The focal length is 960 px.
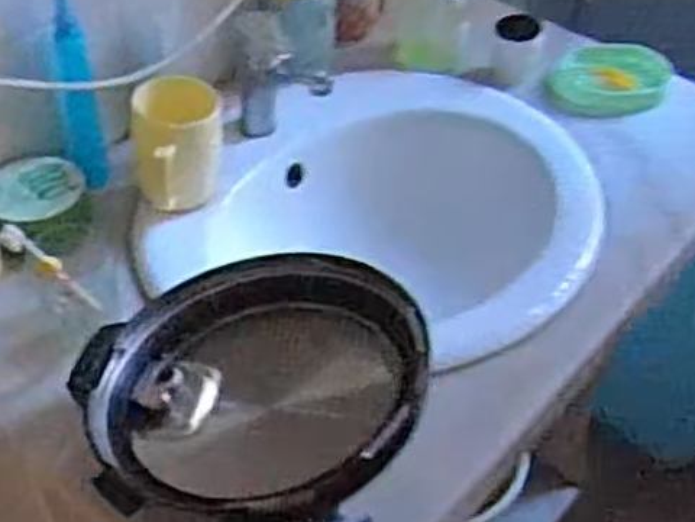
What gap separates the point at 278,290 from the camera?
2.609ft

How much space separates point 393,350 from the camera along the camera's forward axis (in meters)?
0.755

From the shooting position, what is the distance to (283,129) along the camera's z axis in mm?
1097

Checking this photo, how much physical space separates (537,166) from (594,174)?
0.078 metres

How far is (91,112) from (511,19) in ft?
1.726

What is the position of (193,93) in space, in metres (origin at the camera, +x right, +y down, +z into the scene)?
(-0.149, -0.161, 0.930)

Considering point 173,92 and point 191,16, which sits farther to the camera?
point 191,16

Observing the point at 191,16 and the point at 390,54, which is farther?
the point at 390,54

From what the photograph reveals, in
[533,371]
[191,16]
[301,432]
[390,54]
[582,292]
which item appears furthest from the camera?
[390,54]

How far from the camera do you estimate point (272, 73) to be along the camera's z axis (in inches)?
40.05

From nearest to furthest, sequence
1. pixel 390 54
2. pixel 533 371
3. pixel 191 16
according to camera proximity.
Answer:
pixel 533 371 → pixel 191 16 → pixel 390 54

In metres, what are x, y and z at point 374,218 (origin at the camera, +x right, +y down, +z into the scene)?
(0.030, -0.047, 1.074)

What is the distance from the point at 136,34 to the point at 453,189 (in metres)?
0.378

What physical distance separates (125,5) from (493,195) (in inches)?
17.22

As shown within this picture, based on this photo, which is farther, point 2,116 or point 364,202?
point 364,202

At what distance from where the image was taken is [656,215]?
1022 millimetres

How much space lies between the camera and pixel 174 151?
0.906 m

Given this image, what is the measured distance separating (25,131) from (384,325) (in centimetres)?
44.5

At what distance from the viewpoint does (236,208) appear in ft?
3.321

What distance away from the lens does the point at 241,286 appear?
79.6 cm

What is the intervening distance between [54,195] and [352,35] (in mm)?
484

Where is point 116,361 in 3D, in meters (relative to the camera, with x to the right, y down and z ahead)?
(-0.184, 0.080, 0.761)

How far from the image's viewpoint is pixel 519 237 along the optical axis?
1016mm
